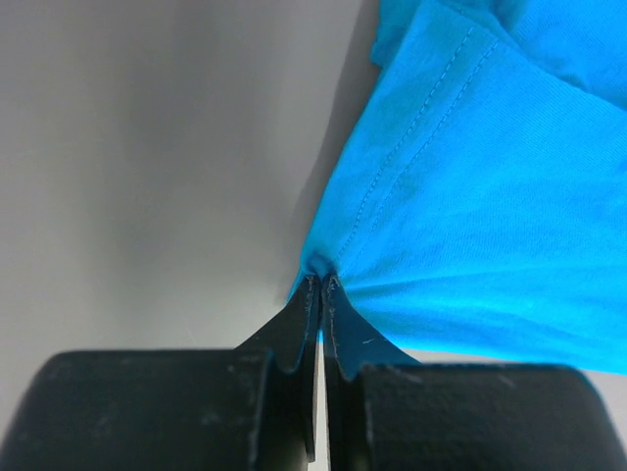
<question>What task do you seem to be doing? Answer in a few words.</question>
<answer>Grasping or folding fabric</answer>
<question>Please tell me the depth of the cloth located at (470, 215) as seen from the camera. Tell me briefly.</question>
<answer>Maybe 0.138 metres.</answer>
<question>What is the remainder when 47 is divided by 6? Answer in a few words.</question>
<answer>The remainder is 5</answer>
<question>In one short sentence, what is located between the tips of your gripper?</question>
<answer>The edge of a blue piece of fabric is between the gripper tips.</answer>
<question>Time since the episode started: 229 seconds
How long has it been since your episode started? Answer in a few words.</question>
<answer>229 seconds</answer>
<question>0.05 metres: is the surface at (559, 165) farther than that from the camera?</question>
<answer>yes</answer>
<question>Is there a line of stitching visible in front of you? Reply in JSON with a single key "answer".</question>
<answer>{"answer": "yes"}</answer>
